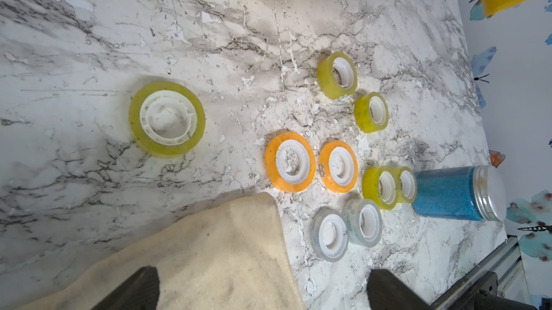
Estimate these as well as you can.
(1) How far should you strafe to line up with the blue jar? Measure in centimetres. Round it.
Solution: right: 24 centimeters
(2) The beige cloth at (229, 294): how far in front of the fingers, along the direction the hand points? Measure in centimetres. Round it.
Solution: 4 centimeters
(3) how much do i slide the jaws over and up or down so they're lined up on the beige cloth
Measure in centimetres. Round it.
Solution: left: 2 centimeters, then down: 7 centimeters
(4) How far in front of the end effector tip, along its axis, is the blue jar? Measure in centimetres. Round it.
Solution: 16 centimeters
